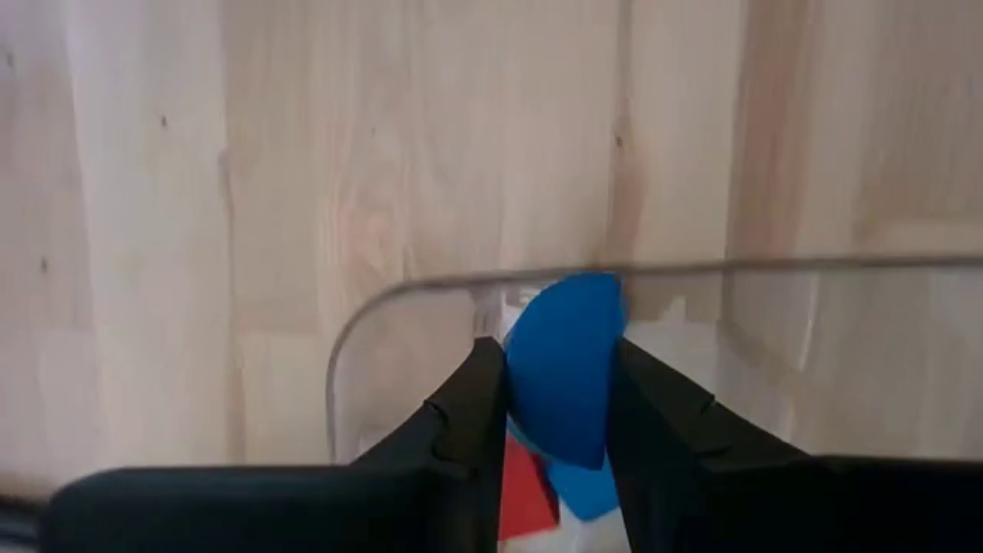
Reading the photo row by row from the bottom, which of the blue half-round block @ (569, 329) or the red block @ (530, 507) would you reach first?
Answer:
the red block
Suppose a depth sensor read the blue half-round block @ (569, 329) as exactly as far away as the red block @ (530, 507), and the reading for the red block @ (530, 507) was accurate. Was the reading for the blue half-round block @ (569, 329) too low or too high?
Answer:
too high
